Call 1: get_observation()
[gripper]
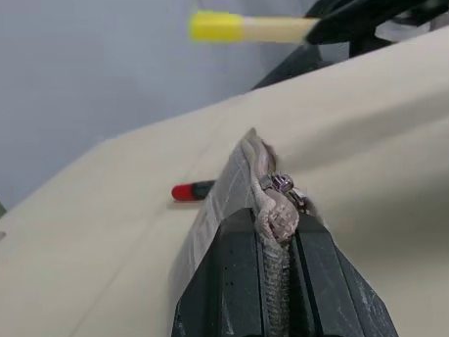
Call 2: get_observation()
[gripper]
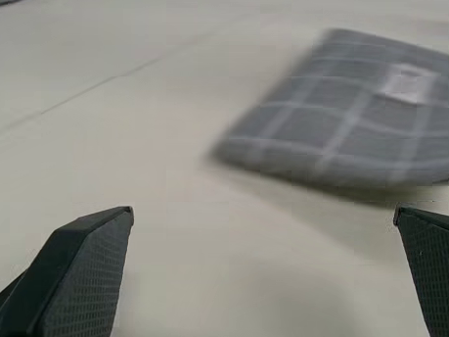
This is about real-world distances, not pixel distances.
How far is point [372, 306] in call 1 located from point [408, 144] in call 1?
About 11.8 inches.
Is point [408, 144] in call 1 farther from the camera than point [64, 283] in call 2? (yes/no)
Yes.
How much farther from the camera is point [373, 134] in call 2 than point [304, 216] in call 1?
5.0 inches.
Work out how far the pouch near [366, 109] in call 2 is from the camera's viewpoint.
About 9.1 inches.
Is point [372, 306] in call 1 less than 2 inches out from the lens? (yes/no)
No.
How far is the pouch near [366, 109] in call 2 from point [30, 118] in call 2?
About 8.3 inches.
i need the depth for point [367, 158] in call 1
About 13.2 inches.
